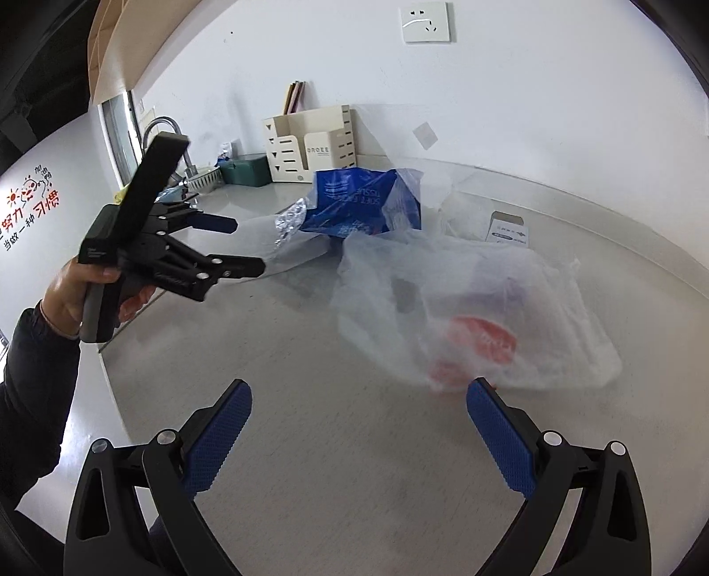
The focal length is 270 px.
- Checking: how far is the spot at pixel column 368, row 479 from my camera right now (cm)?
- 14.1 cm
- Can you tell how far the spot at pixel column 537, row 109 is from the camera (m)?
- 0.281 m
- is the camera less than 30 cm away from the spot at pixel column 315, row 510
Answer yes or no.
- yes
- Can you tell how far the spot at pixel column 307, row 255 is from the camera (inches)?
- 12.4 in
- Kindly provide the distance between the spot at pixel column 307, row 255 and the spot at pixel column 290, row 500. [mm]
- 255 mm
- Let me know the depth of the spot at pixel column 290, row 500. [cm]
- 13.4 cm
